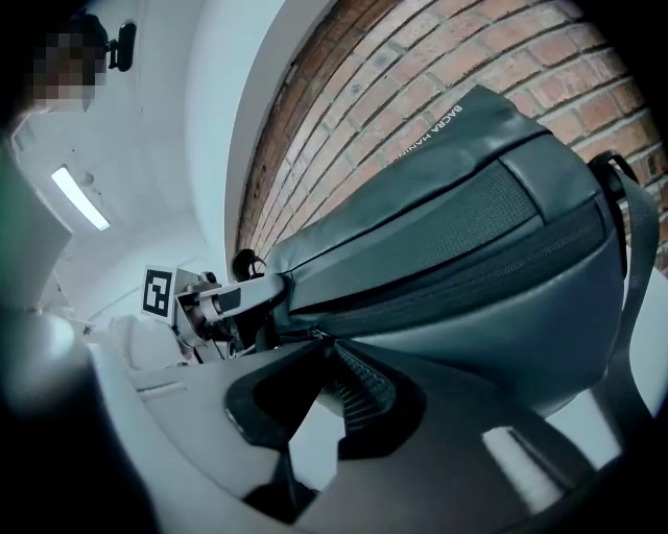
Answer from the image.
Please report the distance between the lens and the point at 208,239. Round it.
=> 191 centimeters
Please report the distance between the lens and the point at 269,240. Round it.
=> 81 centimeters
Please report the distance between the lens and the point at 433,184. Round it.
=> 8 centimeters
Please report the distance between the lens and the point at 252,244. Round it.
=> 105 centimeters
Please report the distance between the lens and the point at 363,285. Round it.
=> 12 centimeters
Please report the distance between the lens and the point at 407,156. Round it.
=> 10 centimeters
